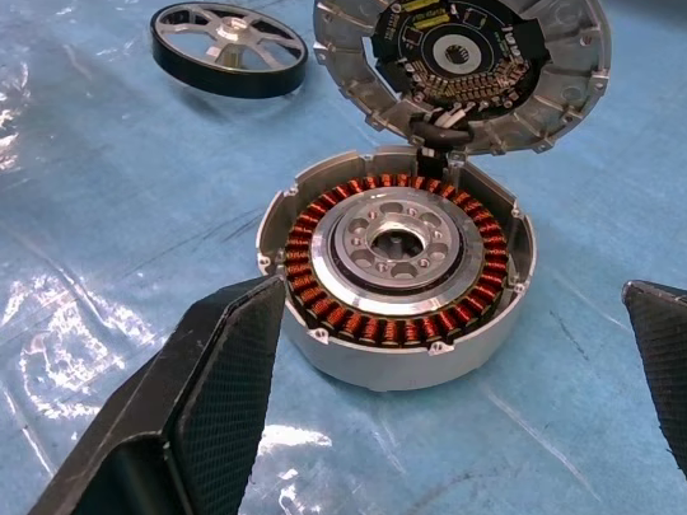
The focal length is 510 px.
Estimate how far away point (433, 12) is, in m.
0.151
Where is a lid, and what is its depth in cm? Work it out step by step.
Location: (467, 41)
Endpoints: (317, 43), (610, 43)
Span in pixels = 610 - 317 = 293 px
Actual span ≈ 8.9 cm
Depth = focal length * actual span / span in pixels = 510 * 8.9 / 293 = 15.5 cm
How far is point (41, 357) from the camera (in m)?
0.168
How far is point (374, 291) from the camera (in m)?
0.161
